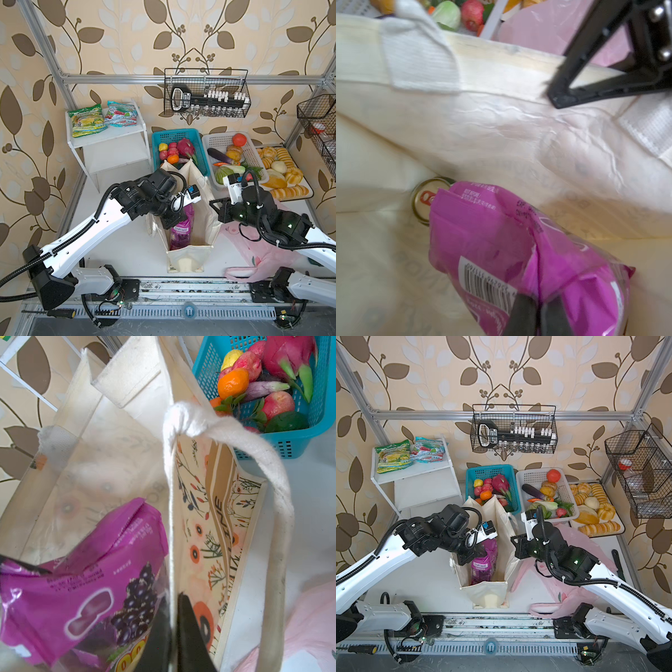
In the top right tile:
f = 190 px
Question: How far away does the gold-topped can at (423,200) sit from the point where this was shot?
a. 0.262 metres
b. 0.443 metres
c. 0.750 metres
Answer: a.

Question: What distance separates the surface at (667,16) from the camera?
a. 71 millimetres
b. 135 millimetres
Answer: a.

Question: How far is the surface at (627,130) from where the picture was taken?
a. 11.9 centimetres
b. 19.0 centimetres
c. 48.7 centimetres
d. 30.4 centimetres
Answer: a.

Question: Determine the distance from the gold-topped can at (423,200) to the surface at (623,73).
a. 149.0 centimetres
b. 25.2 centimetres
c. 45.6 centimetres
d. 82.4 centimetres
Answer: b.

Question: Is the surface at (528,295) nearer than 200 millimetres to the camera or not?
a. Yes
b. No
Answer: a.

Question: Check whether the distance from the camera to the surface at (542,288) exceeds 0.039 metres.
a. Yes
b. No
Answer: a.

